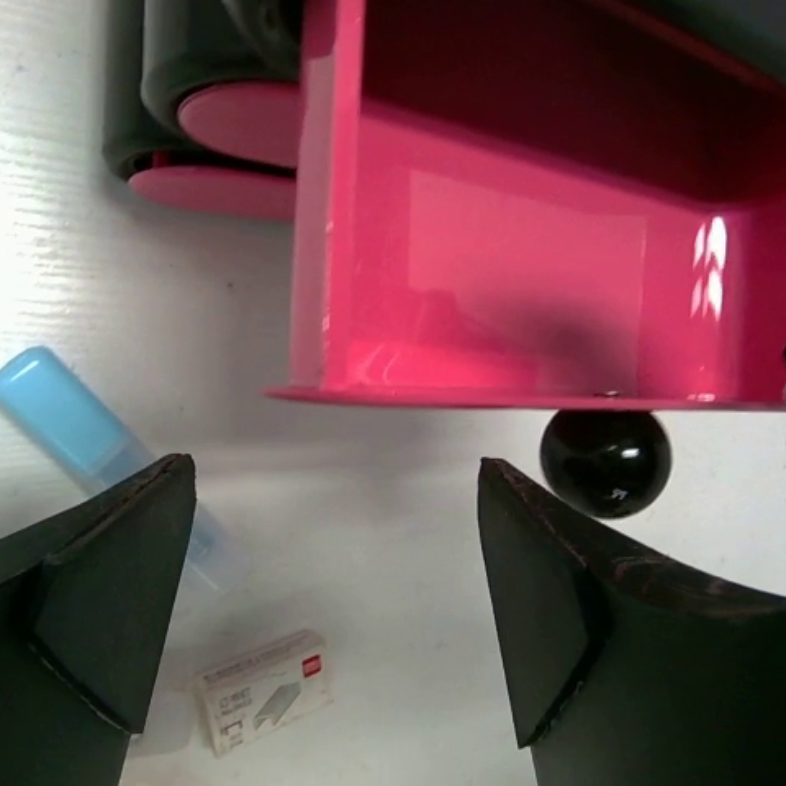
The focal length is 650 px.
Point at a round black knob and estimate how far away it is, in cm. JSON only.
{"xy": [606, 459], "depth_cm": 15.0}
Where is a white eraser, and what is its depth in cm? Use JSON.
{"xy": [272, 686], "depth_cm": 26.4}
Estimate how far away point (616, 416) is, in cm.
15.4
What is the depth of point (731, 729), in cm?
5.4
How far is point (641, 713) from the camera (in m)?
0.065
